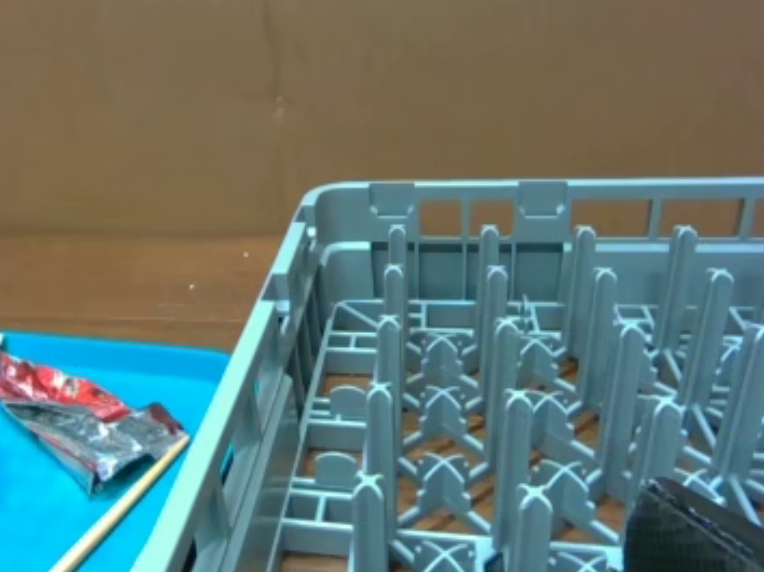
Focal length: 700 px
gripper has to go right for the red wrapper? -> no
How far to the left or right of where the gripper is pointing is the grey dish rack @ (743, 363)? Give it in m. -> right by 0.193
After a 0.5 m push forward along its pointing axis, is the end effector still shy of the red wrapper? -> no
How far is the grey dish rack in front of your fingers, counting only the gripper's forward direction? Give it in m. -> 0.181
